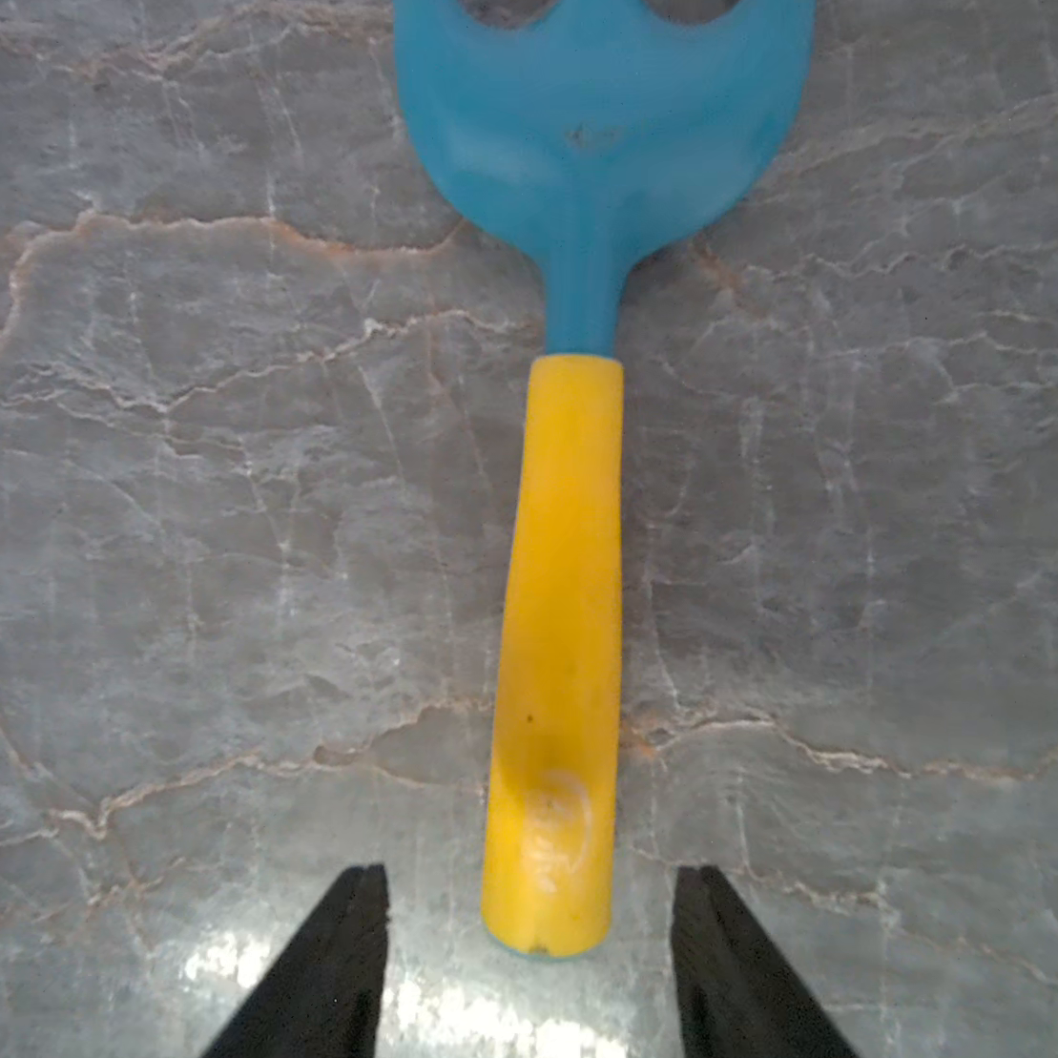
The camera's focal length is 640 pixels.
Before the grasp: does the handle at (548, 872) fit within a 4 centimeters grip aperture? True or false?
=> True.
What's the depth of the handle at (548, 872) in this frame? Measure in cm. No need to be exact. Reply in plain English.
=> It's about 11 centimeters away.
